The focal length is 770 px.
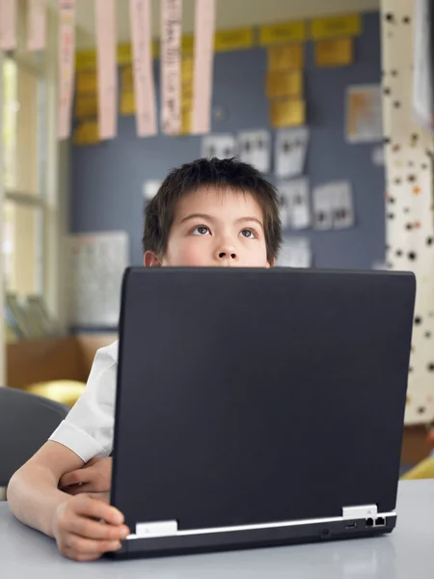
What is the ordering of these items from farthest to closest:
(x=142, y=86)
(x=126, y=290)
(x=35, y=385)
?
(x=35, y=385)
(x=142, y=86)
(x=126, y=290)

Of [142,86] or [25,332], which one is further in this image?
[25,332]

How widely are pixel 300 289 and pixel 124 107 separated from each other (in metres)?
4.08

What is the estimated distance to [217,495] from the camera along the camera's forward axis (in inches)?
25.4

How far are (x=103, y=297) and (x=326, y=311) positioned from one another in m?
4.00

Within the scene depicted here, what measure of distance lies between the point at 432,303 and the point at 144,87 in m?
1.41

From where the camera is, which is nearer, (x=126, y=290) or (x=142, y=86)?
(x=126, y=290)

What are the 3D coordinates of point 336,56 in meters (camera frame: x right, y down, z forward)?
(0.64, -1.24, 4.12)

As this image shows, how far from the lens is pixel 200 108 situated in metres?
2.78

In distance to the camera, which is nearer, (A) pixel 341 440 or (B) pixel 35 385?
(A) pixel 341 440

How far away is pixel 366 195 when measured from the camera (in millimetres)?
4094

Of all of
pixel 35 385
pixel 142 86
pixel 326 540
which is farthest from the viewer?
pixel 35 385

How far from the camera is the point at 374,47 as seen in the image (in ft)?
13.3

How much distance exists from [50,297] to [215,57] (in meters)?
1.67

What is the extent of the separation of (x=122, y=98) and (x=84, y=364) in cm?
157

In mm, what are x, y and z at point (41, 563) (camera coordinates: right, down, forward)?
(-148, 231, 653)

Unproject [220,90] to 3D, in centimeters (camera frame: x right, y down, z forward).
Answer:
(2, -112, 435)

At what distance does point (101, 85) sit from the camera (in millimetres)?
2871

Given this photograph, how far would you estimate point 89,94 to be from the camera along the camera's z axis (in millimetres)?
4609

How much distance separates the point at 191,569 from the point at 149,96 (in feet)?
8.06

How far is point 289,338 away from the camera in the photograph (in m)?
0.64

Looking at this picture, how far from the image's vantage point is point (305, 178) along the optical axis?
4.17 meters

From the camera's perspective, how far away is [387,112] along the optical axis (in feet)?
10.2
